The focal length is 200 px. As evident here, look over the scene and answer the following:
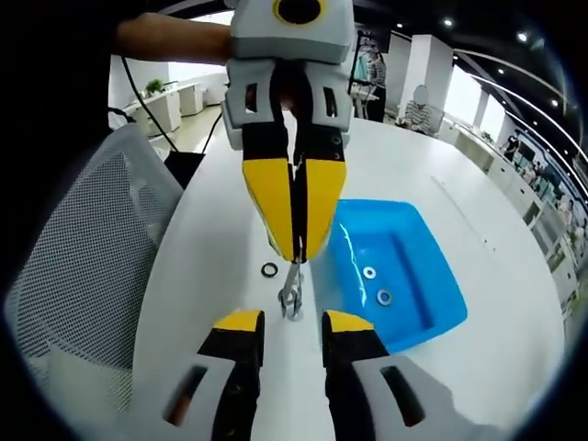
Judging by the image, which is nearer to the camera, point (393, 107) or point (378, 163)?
point (378, 163)

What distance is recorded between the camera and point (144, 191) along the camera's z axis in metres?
0.227

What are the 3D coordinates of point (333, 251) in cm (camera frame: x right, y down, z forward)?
(4.5, 3.1, 22.5)

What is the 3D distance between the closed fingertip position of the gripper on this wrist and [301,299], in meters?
0.064

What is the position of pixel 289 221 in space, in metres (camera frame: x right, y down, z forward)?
(-0.002, -0.001, 0.085)

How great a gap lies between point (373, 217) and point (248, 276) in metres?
0.170

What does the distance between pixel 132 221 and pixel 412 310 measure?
1.233 feet

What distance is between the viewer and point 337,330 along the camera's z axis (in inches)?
3.20

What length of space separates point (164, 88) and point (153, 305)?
4271mm

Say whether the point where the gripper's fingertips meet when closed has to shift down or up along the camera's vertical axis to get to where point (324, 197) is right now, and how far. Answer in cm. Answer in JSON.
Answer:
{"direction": "up", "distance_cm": 7.4}

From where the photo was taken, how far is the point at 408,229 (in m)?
0.233

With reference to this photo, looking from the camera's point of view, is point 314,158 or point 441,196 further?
point 441,196

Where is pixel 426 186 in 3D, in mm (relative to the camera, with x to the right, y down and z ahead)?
(314, -93, 381)

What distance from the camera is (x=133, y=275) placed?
0.183 meters

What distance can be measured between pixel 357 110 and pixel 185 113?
334.3 centimetres

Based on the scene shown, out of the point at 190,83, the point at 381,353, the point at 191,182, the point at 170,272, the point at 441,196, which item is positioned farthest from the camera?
the point at 190,83

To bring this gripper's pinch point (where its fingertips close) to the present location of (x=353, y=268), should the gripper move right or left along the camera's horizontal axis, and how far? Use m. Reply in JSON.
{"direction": "right", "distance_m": 0.048}

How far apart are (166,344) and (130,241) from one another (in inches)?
5.82

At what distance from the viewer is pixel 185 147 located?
2058mm

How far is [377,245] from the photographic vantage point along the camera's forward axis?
0.793ft

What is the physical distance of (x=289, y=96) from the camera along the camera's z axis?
0.356 ft

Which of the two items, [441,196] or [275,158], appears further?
[441,196]

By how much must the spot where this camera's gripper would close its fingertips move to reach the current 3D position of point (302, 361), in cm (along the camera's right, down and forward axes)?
(0.3, 6.1, 1.8)

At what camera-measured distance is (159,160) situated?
0.826 ft

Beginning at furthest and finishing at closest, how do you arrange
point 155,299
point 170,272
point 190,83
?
point 190,83
point 170,272
point 155,299

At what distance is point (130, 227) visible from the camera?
19.5cm

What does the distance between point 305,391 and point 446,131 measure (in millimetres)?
3465
